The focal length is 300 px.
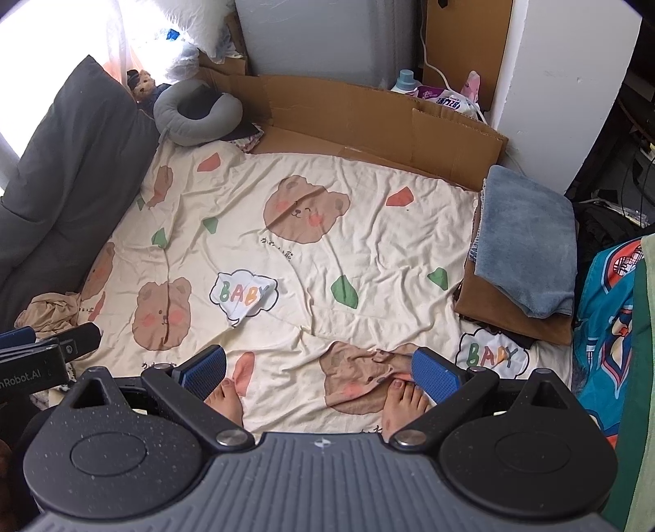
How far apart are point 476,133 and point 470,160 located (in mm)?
88

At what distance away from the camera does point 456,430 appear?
2.24 inches

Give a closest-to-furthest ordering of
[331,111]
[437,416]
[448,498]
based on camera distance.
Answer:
[448,498]
[437,416]
[331,111]

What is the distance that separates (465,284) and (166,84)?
3.656 ft

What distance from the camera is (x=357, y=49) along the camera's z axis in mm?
625

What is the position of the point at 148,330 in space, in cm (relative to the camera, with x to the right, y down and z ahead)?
(-42.7, 12.0, 65.1)

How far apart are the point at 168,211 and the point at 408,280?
2.208 feet

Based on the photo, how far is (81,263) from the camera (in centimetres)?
72.3

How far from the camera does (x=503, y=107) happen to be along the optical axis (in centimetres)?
51.1

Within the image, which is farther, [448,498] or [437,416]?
[437,416]

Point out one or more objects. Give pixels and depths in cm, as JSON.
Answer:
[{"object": "bear-print sheet", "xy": [311, 262], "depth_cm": 69.1}]

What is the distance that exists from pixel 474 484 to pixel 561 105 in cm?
71.5

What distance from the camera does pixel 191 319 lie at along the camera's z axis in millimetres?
656

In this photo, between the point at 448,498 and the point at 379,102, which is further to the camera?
the point at 379,102

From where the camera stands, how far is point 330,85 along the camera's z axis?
2.366 ft

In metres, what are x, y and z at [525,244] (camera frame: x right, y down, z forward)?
(0.382, -0.068, 0.500)

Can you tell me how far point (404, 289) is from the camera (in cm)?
63.5

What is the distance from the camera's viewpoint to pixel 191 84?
80.3 centimetres
